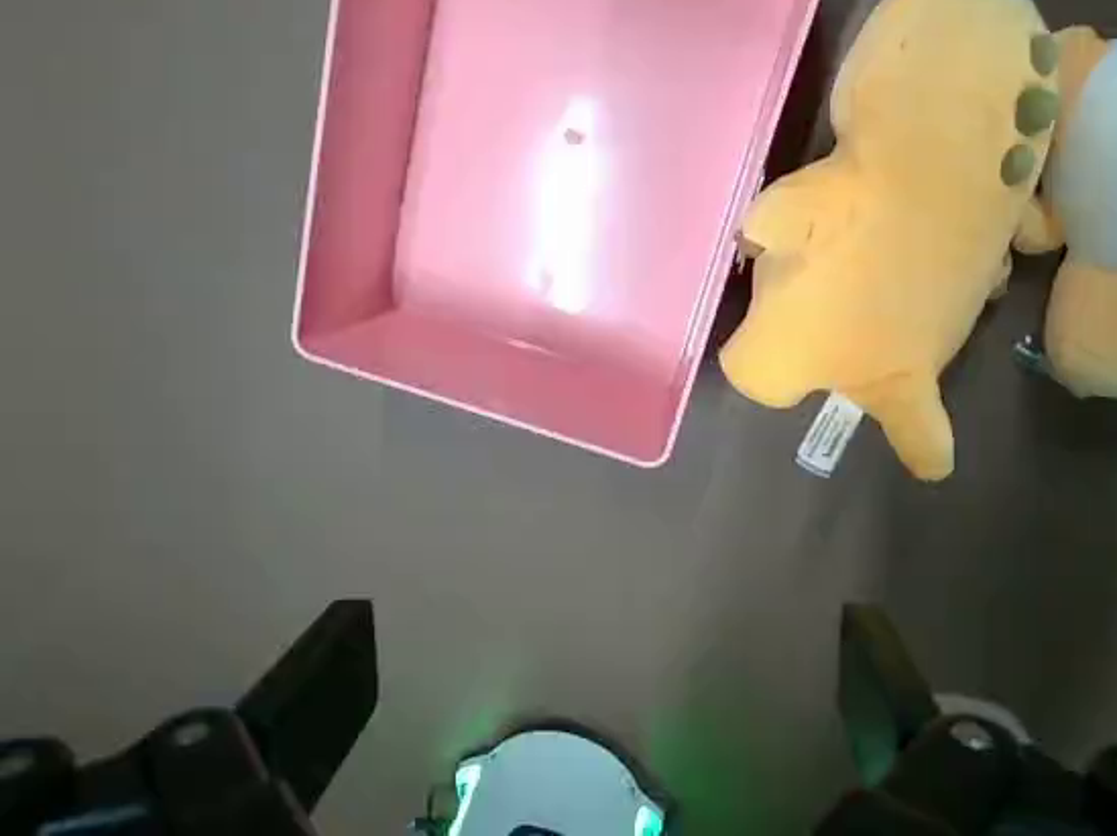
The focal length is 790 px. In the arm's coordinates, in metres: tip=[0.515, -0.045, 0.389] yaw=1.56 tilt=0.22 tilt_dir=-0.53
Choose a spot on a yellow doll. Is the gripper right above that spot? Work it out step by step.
Yellow doll: at (884, 241)
Going straight down, the gripper lands at: (712, 269)
Gap right in the image ≈ 0.090 m
Gap up in the image ≈ 0.029 m
Image right, in the arm's axes = (cos(yaw), sin(yaw)) = (cos(1.56), sin(1.56)) = (0.011, 1.000)
Image up, in the arm's axes = (-sin(yaw), cos(yaw)) = (-1.000, 0.011)
Move = gap right * image right + gap up * image up = 0.090 * (0.011, 1.000) + 0.029 * (-1.000, 0.011) = (-0.028, 0.090) m
Goal = tip + move = (0.515, -0.045) + (-0.028, 0.090) = (0.487, 0.045) m
Length of the move = sqrt((-0.028)^2 + 0.090^2) = 0.094 m
Lined up (within 0.02 m)? 0.094 >= 0.02, so no
